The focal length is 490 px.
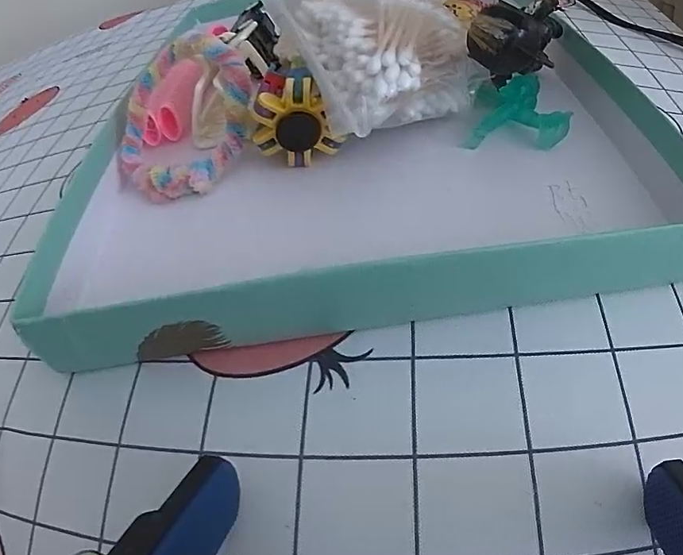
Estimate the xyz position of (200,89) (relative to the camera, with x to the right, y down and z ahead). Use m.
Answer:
(-0.061, -0.078, 0.188)

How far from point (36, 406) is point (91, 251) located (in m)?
0.06

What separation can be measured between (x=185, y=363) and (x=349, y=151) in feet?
0.34

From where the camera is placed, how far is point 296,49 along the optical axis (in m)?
0.17

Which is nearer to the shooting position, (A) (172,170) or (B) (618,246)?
(B) (618,246)

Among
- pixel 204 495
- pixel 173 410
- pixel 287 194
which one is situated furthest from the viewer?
pixel 287 194

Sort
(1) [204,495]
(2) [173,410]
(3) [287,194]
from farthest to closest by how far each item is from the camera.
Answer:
(3) [287,194], (2) [173,410], (1) [204,495]

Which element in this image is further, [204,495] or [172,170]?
[172,170]

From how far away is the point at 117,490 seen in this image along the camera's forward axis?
0.11 meters

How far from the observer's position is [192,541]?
83 millimetres

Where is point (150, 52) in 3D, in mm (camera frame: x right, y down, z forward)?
(-156, -174, 334)

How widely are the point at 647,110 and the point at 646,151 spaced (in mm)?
16

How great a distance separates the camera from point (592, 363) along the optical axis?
0.11 meters

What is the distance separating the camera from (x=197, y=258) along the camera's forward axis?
0.532 ft

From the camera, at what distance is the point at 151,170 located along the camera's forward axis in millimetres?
185

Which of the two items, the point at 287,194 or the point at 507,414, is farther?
the point at 287,194

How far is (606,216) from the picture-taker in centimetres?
14.6

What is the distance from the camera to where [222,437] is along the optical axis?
119mm

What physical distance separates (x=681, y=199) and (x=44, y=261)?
0.22m

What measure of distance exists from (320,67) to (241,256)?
0.07 metres

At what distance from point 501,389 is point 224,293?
0.238 ft

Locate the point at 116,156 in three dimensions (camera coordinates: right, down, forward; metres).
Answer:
(-0.102, -0.054, 0.198)

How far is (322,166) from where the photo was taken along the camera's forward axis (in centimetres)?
18.4
